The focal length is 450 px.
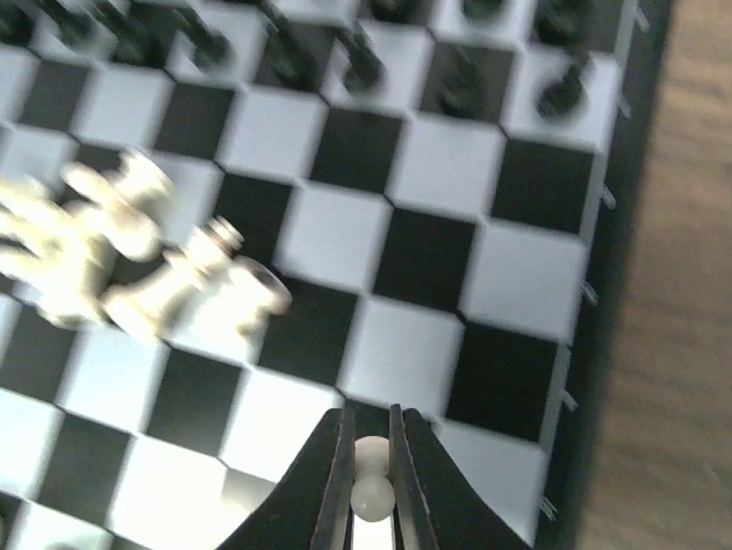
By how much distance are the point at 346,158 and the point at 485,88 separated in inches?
2.08

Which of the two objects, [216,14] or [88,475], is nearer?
[88,475]

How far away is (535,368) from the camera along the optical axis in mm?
138

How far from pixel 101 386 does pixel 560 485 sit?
15.2cm

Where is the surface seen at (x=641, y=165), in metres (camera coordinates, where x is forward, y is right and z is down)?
(0.145, 0.089, -0.035)

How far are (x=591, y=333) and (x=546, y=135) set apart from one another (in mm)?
65

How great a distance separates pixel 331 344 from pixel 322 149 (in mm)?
68

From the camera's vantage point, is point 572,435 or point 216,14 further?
point 216,14

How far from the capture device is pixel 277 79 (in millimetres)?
165

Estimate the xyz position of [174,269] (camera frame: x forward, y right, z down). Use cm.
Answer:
(14.7, -6.2, -0.2)

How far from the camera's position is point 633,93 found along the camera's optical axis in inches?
5.81

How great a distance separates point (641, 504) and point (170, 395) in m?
0.157

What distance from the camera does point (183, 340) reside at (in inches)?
6.07

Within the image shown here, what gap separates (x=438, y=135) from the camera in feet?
0.504

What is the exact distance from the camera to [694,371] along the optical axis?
14.7cm

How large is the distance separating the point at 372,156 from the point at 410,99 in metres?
0.024

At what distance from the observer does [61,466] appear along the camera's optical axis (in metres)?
0.153

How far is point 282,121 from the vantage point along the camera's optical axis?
16.2 centimetres

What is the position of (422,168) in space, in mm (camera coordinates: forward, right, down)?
(153, 19, -36)

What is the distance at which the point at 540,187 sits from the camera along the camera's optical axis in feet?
0.481

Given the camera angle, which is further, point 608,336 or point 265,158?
point 265,158
